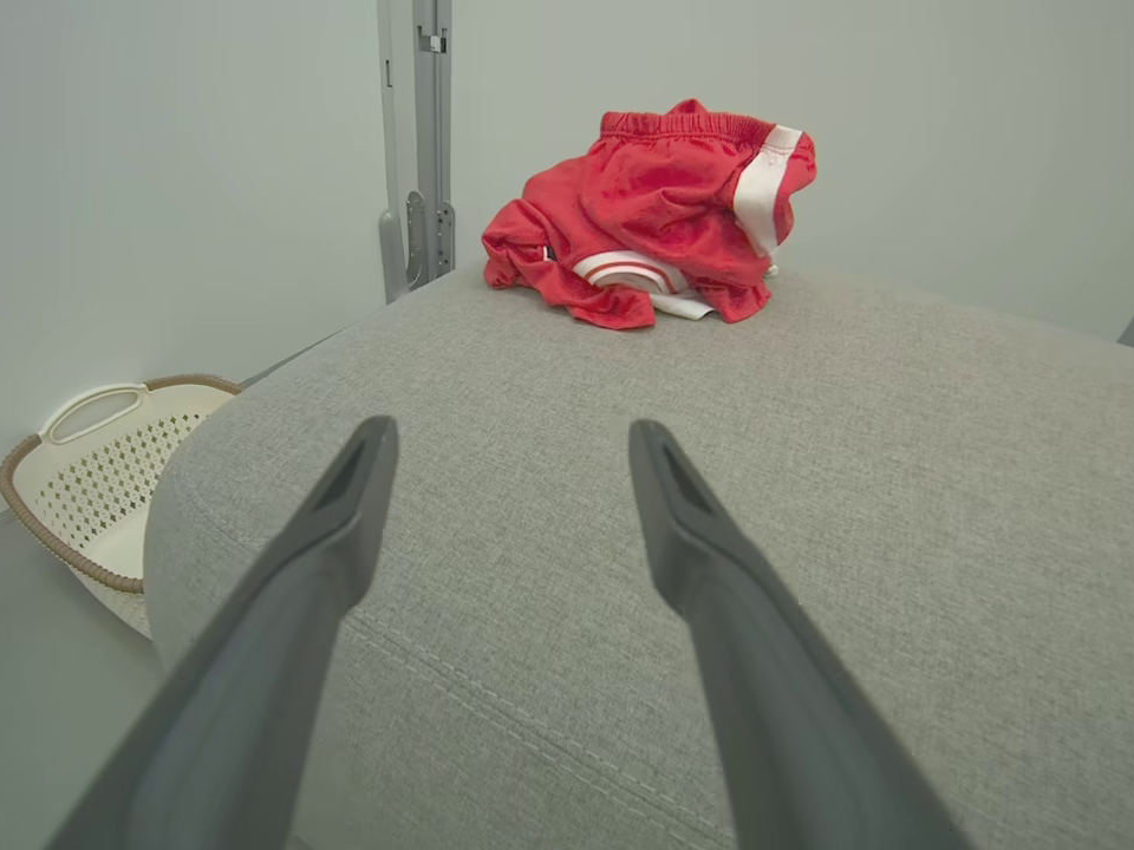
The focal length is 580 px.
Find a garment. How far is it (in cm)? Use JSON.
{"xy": [645, 228], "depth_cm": 35.8}
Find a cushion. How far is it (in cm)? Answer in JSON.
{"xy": [976, 468], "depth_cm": 27.0}
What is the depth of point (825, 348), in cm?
36.0
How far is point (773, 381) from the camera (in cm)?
32.7
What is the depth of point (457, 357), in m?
0.355
